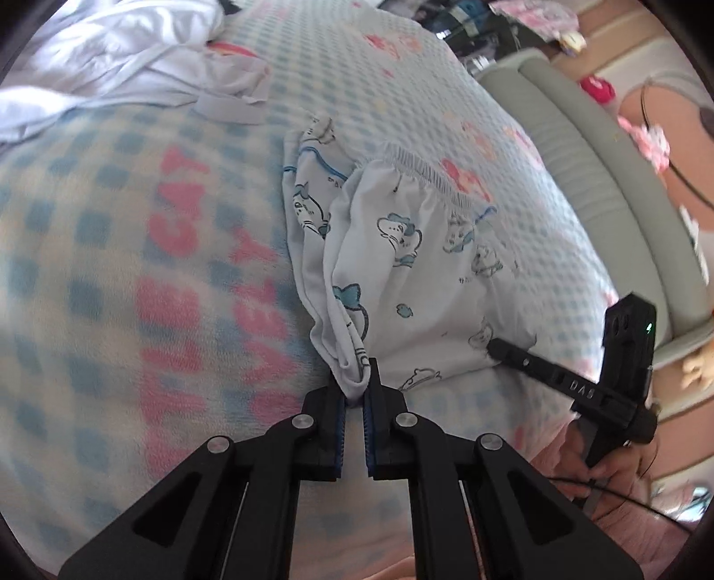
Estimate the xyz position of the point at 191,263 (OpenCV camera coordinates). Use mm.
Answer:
(-67, -13, 102)

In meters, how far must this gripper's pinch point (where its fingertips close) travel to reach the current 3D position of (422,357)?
0.048

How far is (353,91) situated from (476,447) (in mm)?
367

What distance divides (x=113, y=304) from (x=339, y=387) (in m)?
0.096

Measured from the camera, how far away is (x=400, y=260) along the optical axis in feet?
0.482

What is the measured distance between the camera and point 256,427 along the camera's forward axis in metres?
0.100

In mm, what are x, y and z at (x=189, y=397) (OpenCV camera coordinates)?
(-63, 40, 89)

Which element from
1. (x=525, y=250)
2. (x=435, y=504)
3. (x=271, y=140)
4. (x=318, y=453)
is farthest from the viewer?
(x=525, y=250)

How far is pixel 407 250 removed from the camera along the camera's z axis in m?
0.150

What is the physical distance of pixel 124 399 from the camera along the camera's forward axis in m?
0.072

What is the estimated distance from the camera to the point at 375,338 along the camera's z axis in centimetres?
12.9

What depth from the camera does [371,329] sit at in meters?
0.124

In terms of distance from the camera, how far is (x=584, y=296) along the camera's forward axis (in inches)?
15.45

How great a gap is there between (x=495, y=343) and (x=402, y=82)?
18.91 inches

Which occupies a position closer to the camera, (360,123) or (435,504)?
(435,504)

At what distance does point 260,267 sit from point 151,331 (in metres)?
0.058

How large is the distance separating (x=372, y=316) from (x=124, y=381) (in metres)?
0.110

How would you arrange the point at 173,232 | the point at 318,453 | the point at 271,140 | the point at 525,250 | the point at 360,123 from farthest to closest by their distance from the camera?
the point at 525,250, the point at 360,123, the point at 271,140, the point at 173,232, the point at 318,453

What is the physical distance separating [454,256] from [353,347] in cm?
10.0

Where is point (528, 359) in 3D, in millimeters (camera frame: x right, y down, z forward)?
(141, 51, 183)

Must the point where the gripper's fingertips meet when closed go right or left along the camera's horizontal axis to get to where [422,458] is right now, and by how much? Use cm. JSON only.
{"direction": "right", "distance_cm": 1.9}

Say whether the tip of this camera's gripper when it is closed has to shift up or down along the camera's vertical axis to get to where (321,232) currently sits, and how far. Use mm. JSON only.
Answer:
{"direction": "up", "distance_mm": 68}

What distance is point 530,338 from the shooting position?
20.9 centimetres

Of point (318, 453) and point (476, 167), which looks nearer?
point (318, 453)

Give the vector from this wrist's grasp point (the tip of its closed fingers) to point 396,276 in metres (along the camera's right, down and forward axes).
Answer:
(0.024, -0.045, 0.013)

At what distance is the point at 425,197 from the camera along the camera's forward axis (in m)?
0.168

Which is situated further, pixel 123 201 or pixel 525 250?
pixel 525 250
